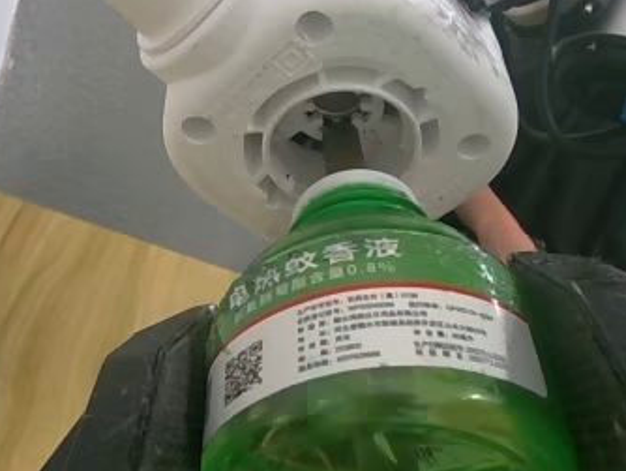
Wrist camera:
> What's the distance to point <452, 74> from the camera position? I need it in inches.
Somewhere near 4.6 inches.
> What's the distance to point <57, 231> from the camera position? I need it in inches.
Somewhere near 20.2 inches.
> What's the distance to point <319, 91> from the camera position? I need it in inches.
Somewhere near 4.6 inches.
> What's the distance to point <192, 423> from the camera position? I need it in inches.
Somewhere near 3.1 inches.
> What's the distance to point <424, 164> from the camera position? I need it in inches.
Somewhere near 5.2 inches.
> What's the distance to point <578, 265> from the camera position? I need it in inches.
Somewhere near 3.4 inches.
